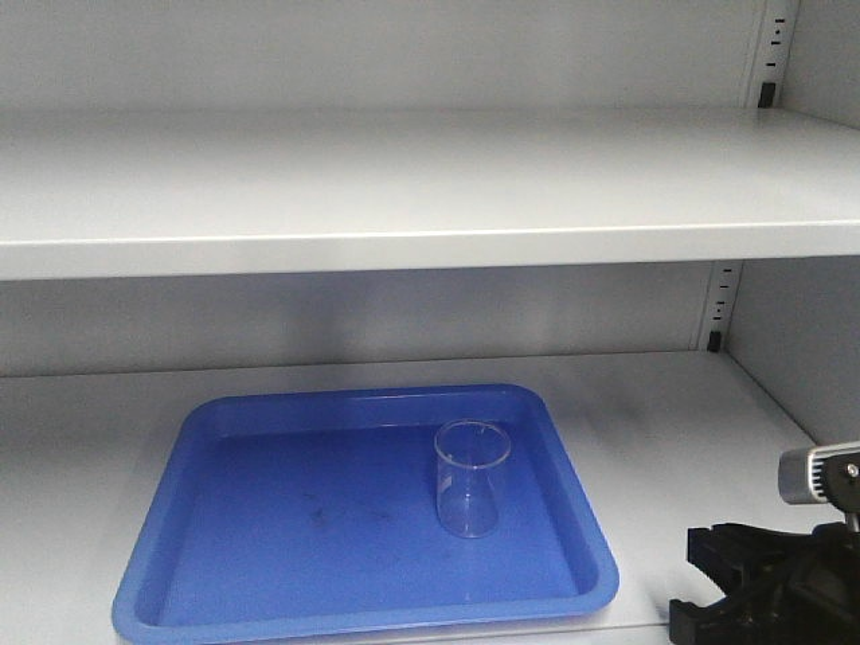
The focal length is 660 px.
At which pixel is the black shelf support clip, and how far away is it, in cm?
(769, 90), 65.8 cm
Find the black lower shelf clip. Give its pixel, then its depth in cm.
(715, 336), 78.0 cm
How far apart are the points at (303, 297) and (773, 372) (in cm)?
50.4
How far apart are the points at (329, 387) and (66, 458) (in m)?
0.254
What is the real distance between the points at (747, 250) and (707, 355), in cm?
47.0
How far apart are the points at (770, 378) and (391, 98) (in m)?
0.486
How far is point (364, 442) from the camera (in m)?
0.618
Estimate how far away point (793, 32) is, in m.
0.627
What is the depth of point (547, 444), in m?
0.577
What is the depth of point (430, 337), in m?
0.765
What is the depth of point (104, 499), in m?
0.554
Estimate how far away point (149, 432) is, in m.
0.640
